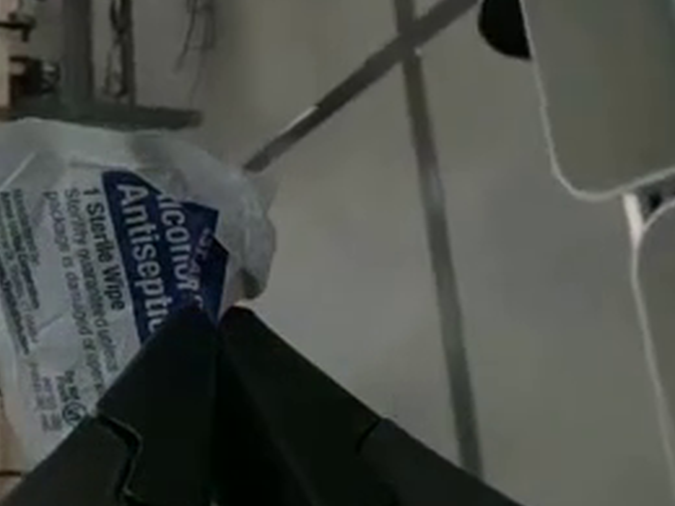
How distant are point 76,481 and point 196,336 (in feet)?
0.108

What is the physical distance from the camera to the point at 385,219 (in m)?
2.377

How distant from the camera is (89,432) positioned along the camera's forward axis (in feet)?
0.223

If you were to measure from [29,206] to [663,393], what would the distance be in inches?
11.28

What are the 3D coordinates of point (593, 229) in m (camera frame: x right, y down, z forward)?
(0.459, -0.047, 1.694)

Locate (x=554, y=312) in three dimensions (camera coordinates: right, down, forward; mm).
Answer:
(409, 114, 1782)

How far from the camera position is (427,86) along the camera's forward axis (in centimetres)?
220.7

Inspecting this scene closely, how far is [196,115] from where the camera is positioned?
12.472 ft

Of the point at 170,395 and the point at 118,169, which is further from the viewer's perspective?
the point at 118,169

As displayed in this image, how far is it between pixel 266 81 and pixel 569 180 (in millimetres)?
2899

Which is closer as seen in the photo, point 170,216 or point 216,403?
point 216,403

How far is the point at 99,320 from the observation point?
10.8cm

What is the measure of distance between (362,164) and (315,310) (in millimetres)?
522

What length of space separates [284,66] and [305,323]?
0.919 metres

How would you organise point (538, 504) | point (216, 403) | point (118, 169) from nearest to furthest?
point (216, 403), point (118, 169), point (538, 504)

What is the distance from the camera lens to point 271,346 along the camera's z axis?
9.1 cm

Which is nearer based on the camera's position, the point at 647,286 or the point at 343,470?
the point at 343,470

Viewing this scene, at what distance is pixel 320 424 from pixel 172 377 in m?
0.015

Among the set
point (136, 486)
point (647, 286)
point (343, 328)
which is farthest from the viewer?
point (343, 328)

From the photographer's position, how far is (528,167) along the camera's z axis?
1857mm

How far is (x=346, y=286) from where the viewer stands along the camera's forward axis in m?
2.567

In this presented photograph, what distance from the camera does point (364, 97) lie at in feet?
8.209

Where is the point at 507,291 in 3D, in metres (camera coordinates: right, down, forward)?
(0.346, 0.080, 1.911)
